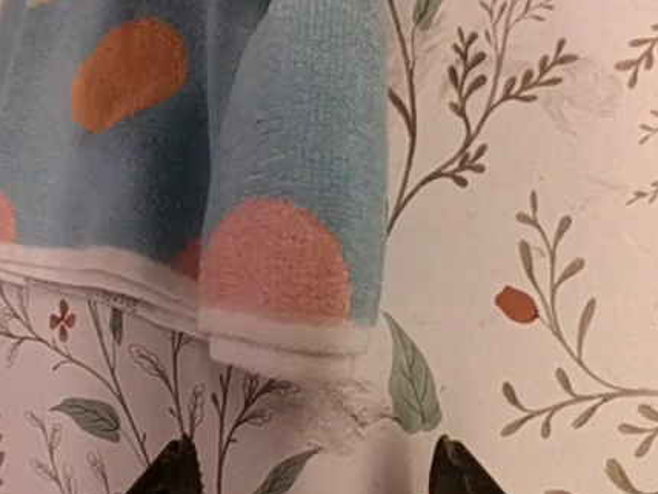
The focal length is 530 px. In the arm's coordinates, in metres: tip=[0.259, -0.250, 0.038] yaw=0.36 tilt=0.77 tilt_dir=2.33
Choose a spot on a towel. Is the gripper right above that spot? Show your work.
Towel: at (172, 165)
Going straight down, the gripper lands at: (365, 433)
Error right in the picture: about -0.054 m
Error up in the picture: about 0.075 m
Picture right, in the arm's axes = (cos(yaw), sin(yaw)) = (cos(0.36), sin(0.36)) = (0.936, 0.352)
Picture up, in the arm's axes = (-sin(yaw), cos(yaw)) = (-0.352, 0.936)
Move = error right * picture right + error up * picture up = -0.054 * (0.936, 0.352) + 0.075 * (-0.352, 0.936) = (-0.077, 0.051) m
Goal = tip + move = (0.259, -0.250) + (-0.077, 0.051) = (0.182, -0.199) m
Distance to move = sqrt((-0.077)^2 + 0.051^2) = 0.092 m
Lined up (within 0.02 m)? 0.092 >= 0.02, so no
